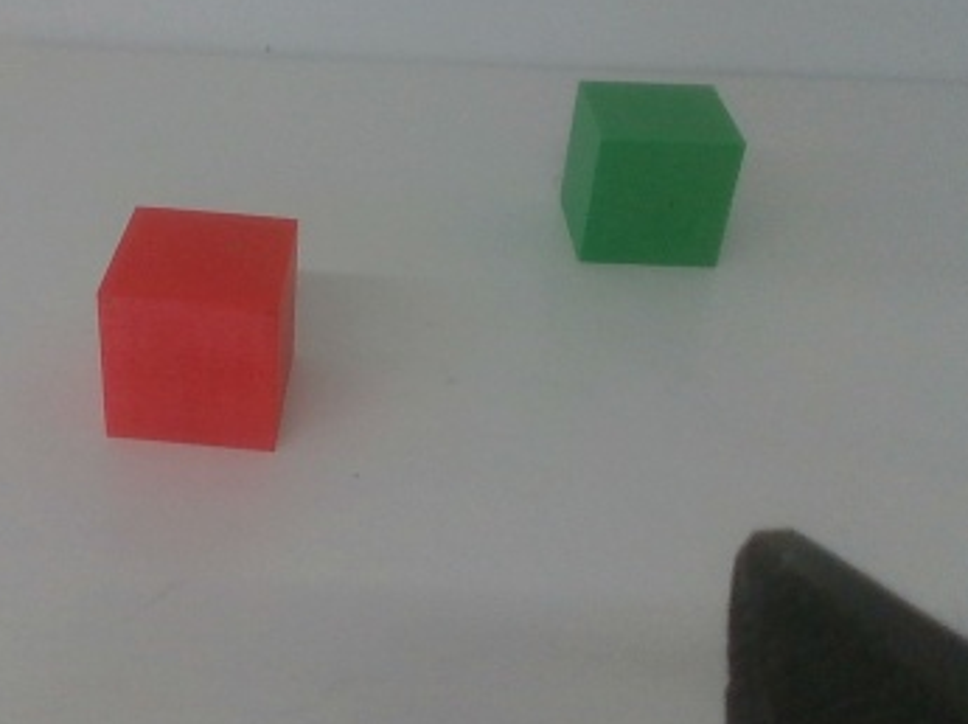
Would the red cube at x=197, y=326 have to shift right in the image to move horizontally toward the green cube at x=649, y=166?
yes
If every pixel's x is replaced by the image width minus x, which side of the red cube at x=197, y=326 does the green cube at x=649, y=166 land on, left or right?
left
